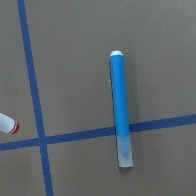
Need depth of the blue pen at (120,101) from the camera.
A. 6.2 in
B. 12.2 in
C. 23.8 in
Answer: B. 12.2 in
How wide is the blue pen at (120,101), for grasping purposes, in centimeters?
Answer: 1.7 cm
